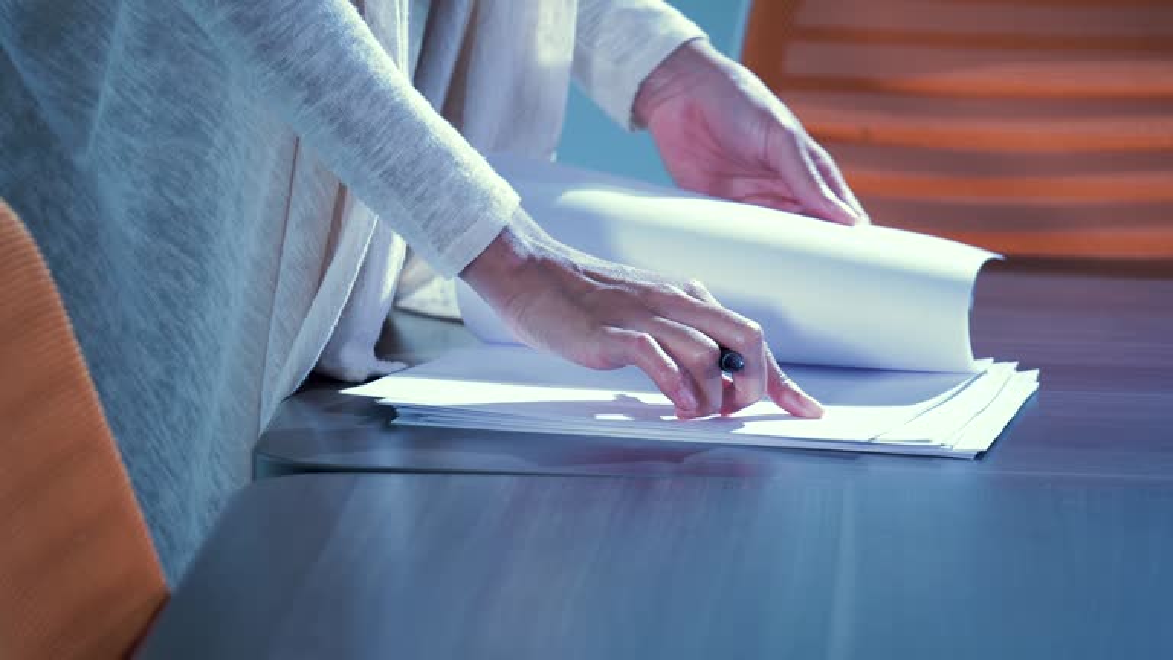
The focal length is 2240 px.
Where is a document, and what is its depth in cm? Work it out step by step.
Location: (767, 275)
Endpoints: (352, 391), (1036, 373)
Size in the image = √((1036 − 352)² + (391 − 373)²) = 684 px
Actual size ≈ 32.1 cm
Depth = focal length × actual size / size in the image = 2240 × 32.1 / 684 = 105.1 cm
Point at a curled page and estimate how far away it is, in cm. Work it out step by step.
Location: (765, 268)
Endpoints: (500, 171), (967, 318)
Size in the image = √((967 − 500)² + (318 − 171)²) = 490 px
Actual size ≈ 23.2 cm
Depth = focal length × actual size / size in the image = 2240 × 23.2 / 490 = 106.1 cm
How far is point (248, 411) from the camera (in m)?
1.080
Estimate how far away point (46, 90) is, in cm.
116.9
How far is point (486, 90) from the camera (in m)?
1.197
